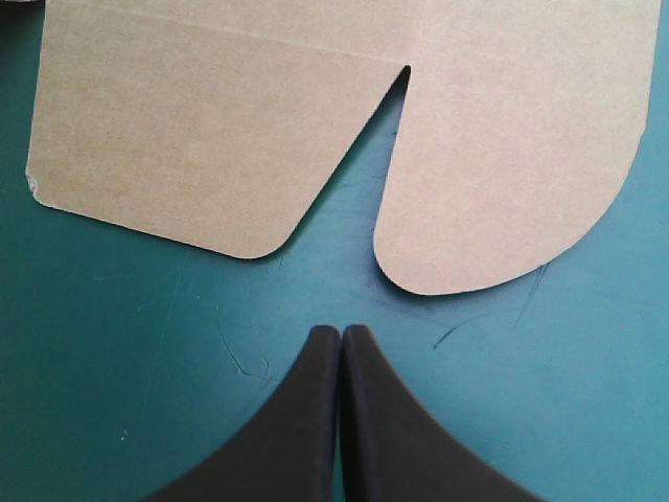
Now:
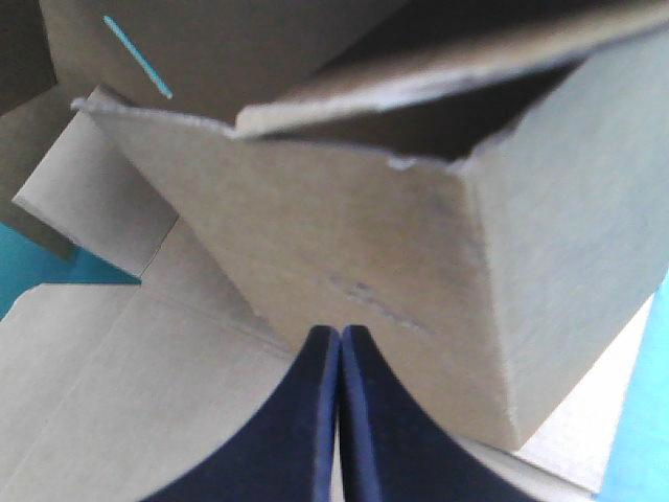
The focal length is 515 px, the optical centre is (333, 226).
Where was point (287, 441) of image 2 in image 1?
on the gripper
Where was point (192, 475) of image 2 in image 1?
on the gripper
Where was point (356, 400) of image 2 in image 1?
on the gripper
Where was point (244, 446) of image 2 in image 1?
on the gripper
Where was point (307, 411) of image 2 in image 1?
on the gripper
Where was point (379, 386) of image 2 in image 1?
on the gripper
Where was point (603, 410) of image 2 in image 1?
out of view
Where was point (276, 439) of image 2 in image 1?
on the gripper
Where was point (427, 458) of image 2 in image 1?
on the gripper
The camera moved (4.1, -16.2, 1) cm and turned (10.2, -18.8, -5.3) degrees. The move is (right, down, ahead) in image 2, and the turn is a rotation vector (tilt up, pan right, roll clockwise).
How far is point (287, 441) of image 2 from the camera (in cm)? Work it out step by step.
Same point in image 1: it moves with the camera, so can't triangulate
Depth by eye ≈ 7.3 cm
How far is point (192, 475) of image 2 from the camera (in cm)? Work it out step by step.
Same point in image 1: it moves with the camera, so can't triangulate
Depth by eye ≈ 6.4 cm
